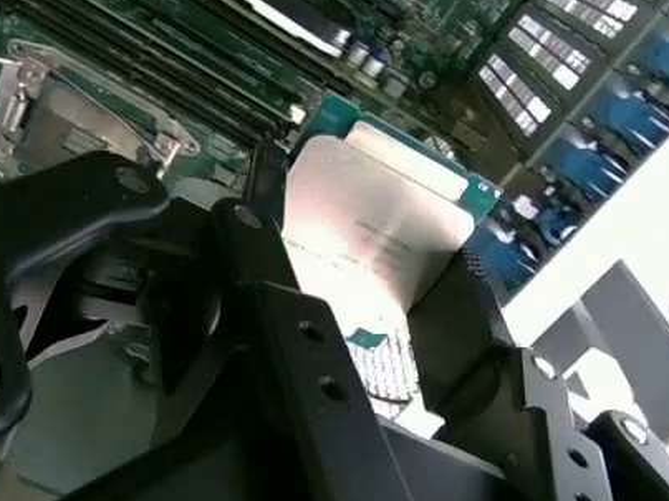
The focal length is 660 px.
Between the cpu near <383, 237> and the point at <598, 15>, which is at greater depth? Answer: Between the point at <598, 15> and the cpu near <383, 237>, the one that lies farther from the camera is the point at <598, 15>.
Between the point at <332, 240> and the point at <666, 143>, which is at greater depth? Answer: Between the point at <666, 143> and the point at <332, 240>, the one that lies farther from the camera is the point at <666, 143>.
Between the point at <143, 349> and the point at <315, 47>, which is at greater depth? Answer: Between the point at <315, 47> and the point at <143, 349>, the one that lies farther from the camera is the point at <143, 349>.
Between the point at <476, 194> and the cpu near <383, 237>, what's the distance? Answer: The actual distance between the point at <476, 194> and the cpu near <383, 237> is close to 2.3 cm.
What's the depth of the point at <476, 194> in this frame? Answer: The estimated depth of the point at <476, 194> from the camera is 14.9 cm.
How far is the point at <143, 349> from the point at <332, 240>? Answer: The point at <332, 240> lies at a distance from the point at <143, 349> of about 26.5 cm.
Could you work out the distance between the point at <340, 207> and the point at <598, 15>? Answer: A string stretched from the point at <340, 207> to the point at <598, 15> would measure 15.2 cm.
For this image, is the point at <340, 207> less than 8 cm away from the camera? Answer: no
